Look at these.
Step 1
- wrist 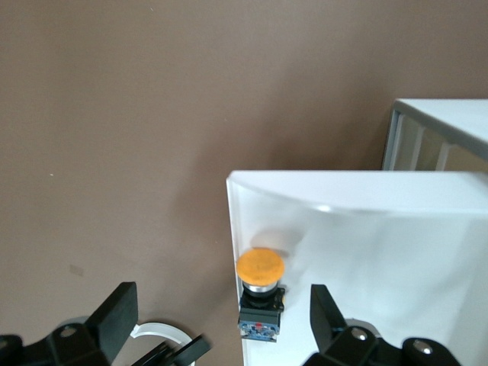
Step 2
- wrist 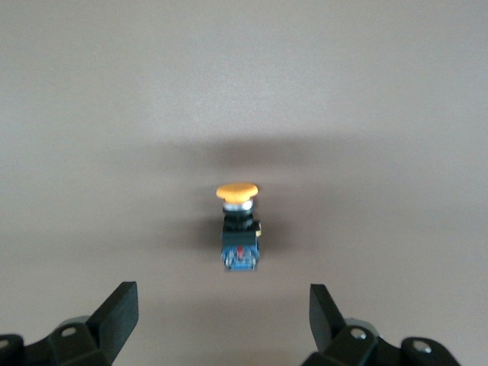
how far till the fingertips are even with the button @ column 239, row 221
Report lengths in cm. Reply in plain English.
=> The along-axis distance from the fingertips to the button @ column 239, row 221 works out to 11.4 centimetres.
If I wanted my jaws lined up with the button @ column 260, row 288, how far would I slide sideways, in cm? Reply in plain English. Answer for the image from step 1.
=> The horizontal offset in the image from the tool tip to the button @ column 260, row 288 is 2.3 centimetres right.
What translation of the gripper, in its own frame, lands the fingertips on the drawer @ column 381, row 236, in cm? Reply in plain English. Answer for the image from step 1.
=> Expressed in the hand's own frame, the displacement to the drawer @ column 381, row 236 is 11.1 centimetres right, 1.4 centimetres up and 5.5 centimetres forward.
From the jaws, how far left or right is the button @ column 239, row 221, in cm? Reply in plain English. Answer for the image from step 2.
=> The left/right displacement of the button @ column 239, row 221 relative to the tool tip is 0.5 centimetres right.
